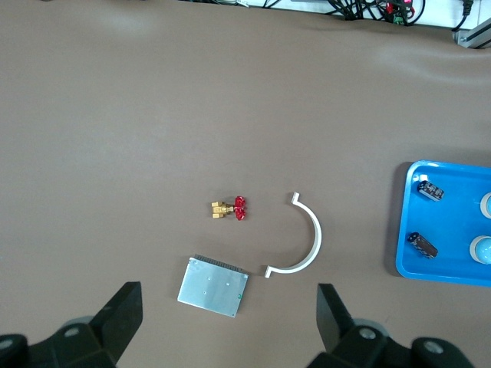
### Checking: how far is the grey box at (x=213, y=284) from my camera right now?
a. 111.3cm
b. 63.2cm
b

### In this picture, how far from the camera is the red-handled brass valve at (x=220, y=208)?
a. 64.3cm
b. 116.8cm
a

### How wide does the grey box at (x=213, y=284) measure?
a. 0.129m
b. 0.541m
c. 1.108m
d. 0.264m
a

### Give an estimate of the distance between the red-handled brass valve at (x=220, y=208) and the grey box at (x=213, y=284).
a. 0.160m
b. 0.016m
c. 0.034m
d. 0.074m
a

